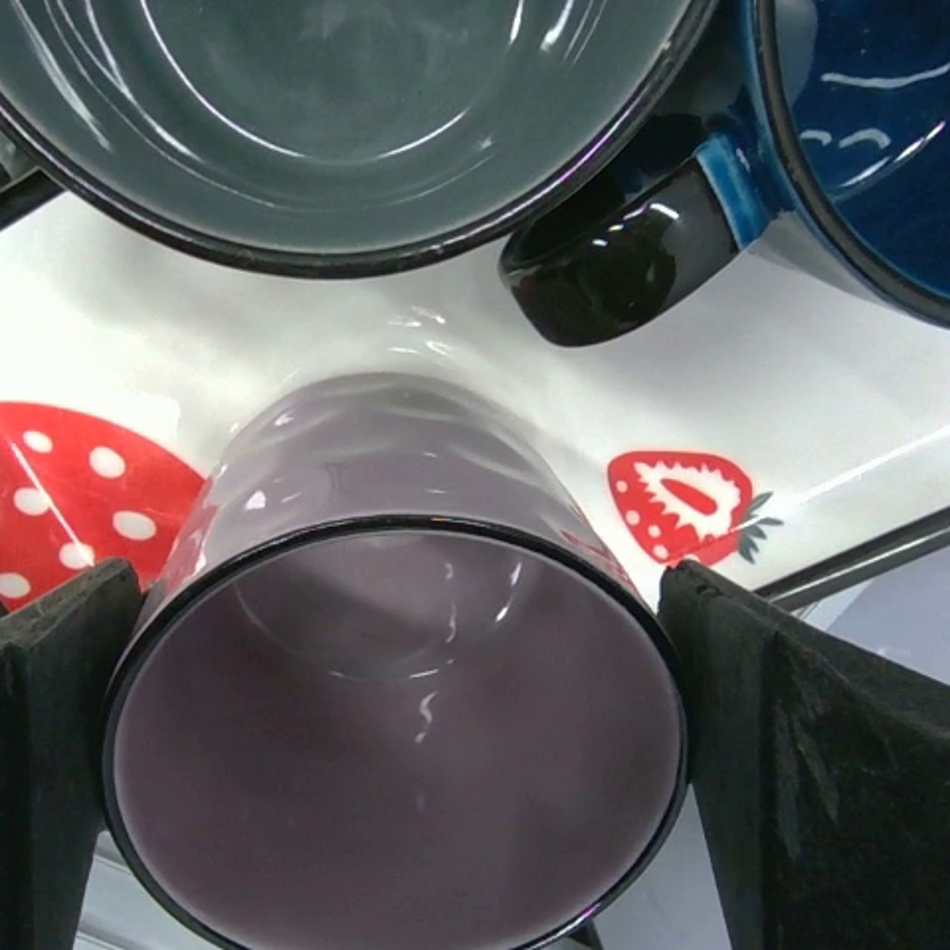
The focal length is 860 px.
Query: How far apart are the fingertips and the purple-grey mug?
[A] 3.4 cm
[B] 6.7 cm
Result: A
